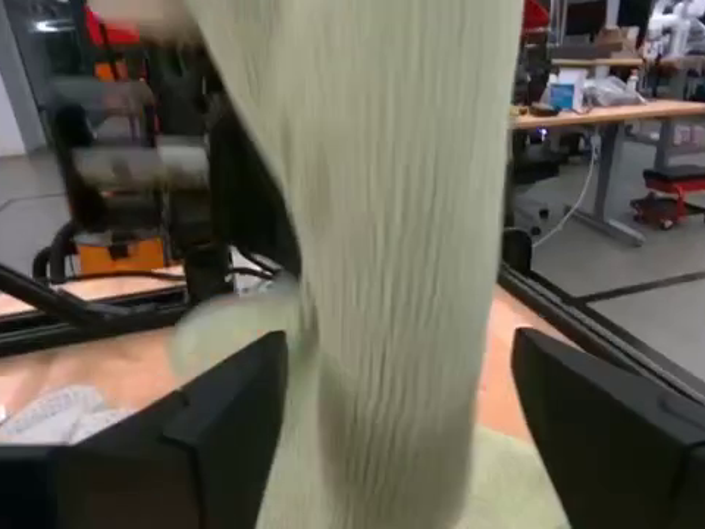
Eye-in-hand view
Q: I'm trying to figure out if the surface at (81, 215) or the surface at (608, 118) is closer to the camera. Which?
A: the surface at (81, 215)
Q: i need the depth for the surface at (483, 278)
[meters] A rough figure will do.
A: 0.1m
Q: Distance to the surface at (28, 60) exceeds distance to the surface at (494, 80) by how much (meters)? A rough figure will do.
A: 4.6m
Q: What's the camera depth reading for the surface at (547, 207) (meters)? A rough figure will do.
A: 3.3m
Q: How far does the surface at (586, 21) lie from the point of view of this shot (meters)? A rough figure will do.
A: 4.2m
